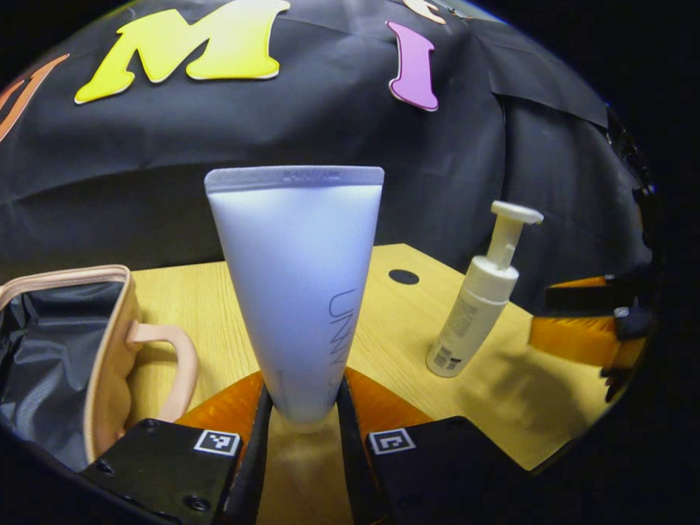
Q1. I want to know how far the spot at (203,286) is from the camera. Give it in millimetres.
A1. Maybe 295 millimetres.

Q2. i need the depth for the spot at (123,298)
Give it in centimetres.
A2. 13.7 centimetres or so.

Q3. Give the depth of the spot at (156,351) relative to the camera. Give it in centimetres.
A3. 16.5 centimetres from the camera.

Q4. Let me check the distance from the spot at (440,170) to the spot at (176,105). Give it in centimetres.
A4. Best guess: 55.5 centimetres.

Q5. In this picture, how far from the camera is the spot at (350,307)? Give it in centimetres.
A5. Maybe 7.5 centimetres.

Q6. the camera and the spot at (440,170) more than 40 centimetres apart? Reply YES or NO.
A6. YES

